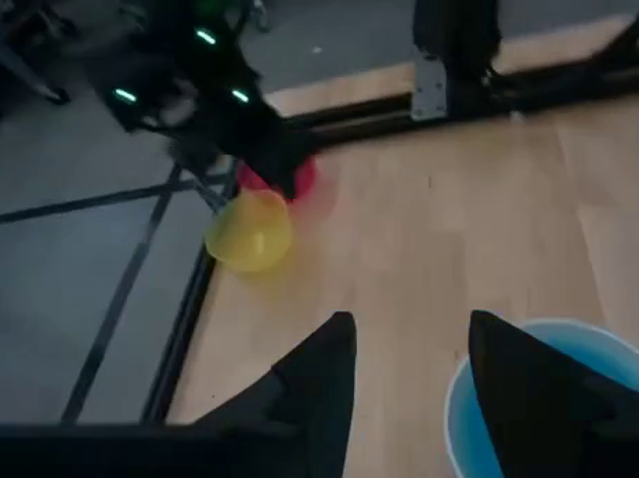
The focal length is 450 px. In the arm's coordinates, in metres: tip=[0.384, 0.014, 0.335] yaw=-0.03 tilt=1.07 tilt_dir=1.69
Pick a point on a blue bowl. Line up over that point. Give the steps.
Blue bowl: pixel (587, 343)
Spot straight below the gripper: below the image
Gap right in the image ≈ 0.087 m
Gap up in the image ≈ 0.103 m
Image right, in the arm's axes = (cos(yaw), sin(yaw)) = (cos(-0.03), sin(-0.03)) = (1.000, -0.030)
Image up, in the arm's axes = (-sin(yaw), cos(yaw)) = (0.030, 1.000)
Move = gap right × image right + gap up × image up = 0.087 × (1.000, -0.030) + 0.103 × (0.030, 1.000) = (0.090, 0.100) m
Target = tip + move = (0.384, 0.014) + (0.090, 0.100) = (0.474, 0.114) m
Length of the move = √(0.090² + 0.100²) = 0.135 m
Lined up to begin with (within 0.02 m)? 0.135 ≥ 0.02, so no
